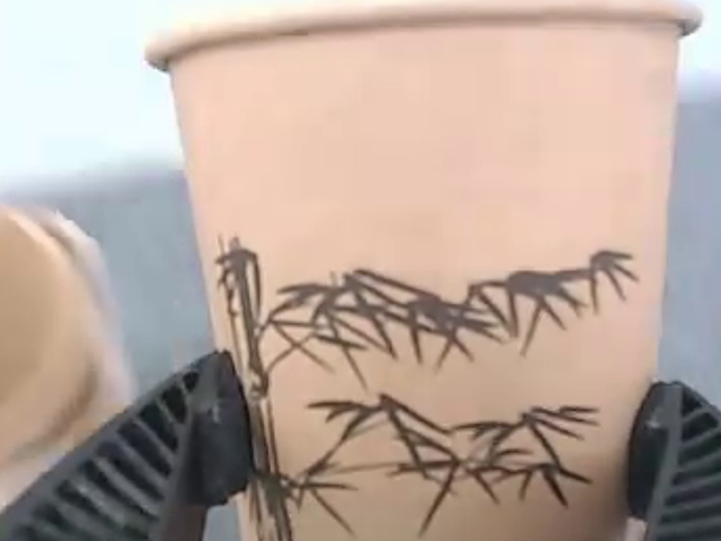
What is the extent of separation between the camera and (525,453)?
0.106m

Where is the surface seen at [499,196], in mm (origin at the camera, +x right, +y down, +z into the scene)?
(14, -8, 96)

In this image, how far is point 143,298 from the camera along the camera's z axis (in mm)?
412

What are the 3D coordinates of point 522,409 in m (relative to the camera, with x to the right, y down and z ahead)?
(0.018, 0.015, 0.104)

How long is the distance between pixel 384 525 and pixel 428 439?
12 millimetres

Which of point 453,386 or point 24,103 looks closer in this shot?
point 453,386

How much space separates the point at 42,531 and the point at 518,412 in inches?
1.96

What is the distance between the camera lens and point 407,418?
10.5cm

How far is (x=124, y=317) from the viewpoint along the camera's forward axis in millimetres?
404

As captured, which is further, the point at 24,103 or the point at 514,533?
the point at 24,103

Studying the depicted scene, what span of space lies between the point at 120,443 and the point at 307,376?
2.1cm

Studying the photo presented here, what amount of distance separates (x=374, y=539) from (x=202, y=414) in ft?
0.081

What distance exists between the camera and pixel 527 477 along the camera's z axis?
10.8cm

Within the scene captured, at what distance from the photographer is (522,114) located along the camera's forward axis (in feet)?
0.308

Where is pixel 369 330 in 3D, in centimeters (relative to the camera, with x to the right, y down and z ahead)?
(0.1, 0.6, 10.2)

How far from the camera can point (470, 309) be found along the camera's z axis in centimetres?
10.0

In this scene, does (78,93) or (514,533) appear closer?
(514,533)

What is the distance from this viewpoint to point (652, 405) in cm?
11.5

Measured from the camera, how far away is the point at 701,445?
110mm

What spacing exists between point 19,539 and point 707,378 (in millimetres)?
349
